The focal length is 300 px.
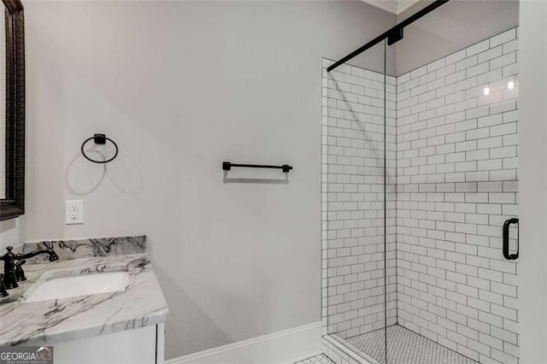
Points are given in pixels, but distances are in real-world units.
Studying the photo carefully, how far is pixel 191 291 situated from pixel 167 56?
145 cm

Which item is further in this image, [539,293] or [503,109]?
[503,109]

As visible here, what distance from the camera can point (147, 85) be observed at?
1.77 metres

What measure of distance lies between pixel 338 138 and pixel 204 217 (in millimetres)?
1210

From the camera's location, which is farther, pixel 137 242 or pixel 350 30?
pixel 350 30

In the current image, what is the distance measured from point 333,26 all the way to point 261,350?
249cm

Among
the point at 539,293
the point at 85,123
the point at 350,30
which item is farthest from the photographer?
the point at 350,30

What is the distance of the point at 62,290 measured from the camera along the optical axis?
1.34m

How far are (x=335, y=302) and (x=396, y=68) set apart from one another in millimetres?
2037

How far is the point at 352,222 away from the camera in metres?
2.42

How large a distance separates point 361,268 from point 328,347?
0.64m

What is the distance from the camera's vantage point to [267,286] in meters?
2.11

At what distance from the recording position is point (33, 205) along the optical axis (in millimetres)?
1521

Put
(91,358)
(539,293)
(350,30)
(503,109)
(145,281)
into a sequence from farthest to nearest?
(350,30) → (503,109) → (145,281) → (91,358) → (539,293)

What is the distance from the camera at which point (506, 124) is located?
1984 mm

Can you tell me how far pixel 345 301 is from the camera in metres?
2.38

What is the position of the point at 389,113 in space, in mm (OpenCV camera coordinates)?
(1024, -608, 2660)

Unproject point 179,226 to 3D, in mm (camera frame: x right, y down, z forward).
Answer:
(-579, 275, 1846)

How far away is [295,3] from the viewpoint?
223cm

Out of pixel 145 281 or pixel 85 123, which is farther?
pixel 85 123

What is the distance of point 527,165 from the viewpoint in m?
0.54

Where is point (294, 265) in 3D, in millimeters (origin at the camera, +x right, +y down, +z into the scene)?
(154, 614, 2217)

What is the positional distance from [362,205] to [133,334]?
6.35ft
